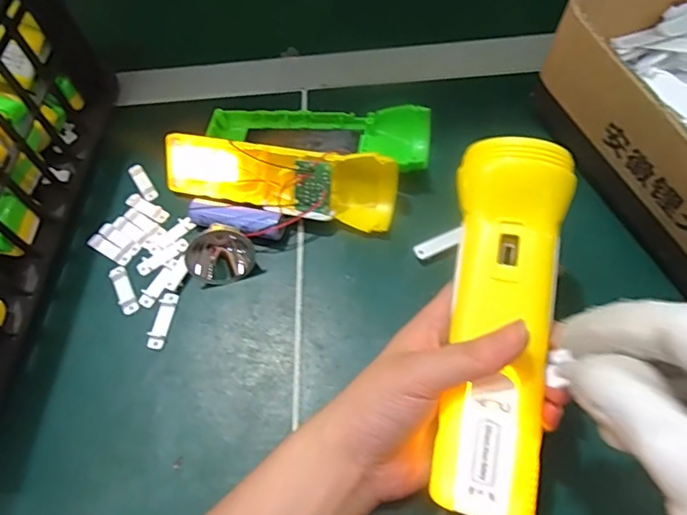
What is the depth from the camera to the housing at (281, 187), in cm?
36.2
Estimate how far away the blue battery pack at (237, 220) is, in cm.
36.1
